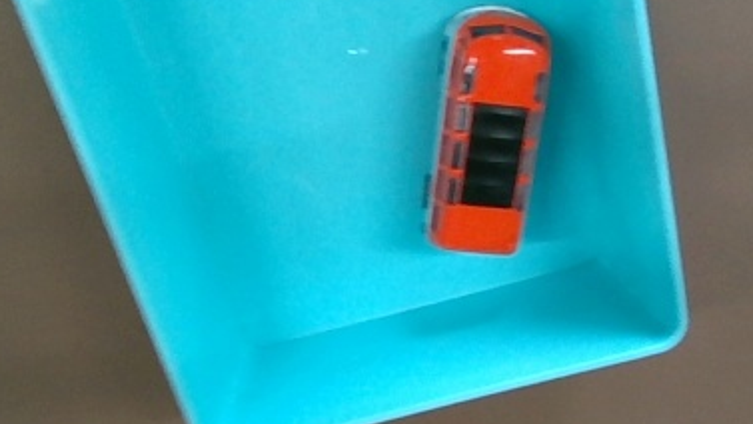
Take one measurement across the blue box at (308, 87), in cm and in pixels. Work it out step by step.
Real span ≈ 24.4 cm
Opposite edges: (64, 120), (648, 42)
Span in the image = sqrt((648 - 64)^2 + (120 - 42)^2) = 589 px
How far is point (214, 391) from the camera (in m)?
0.400
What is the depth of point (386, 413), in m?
0.366
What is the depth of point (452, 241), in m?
0.399
